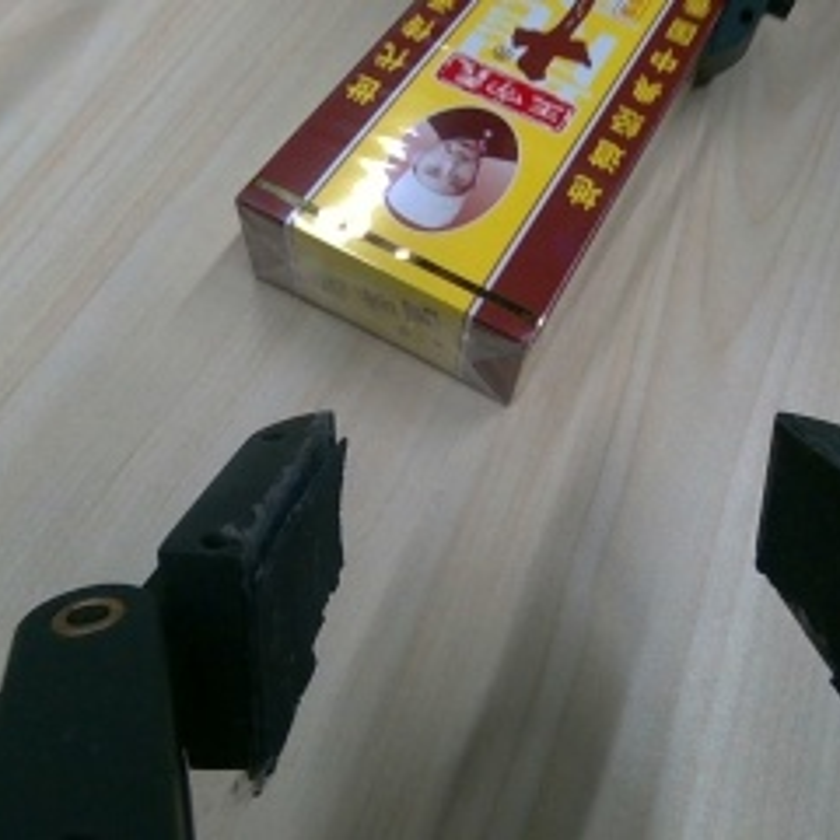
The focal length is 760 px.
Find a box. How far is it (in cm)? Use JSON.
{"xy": [428, 204], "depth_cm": 13.9}
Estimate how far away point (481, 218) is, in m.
0.14
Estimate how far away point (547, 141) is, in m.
0.15
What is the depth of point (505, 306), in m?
0.13
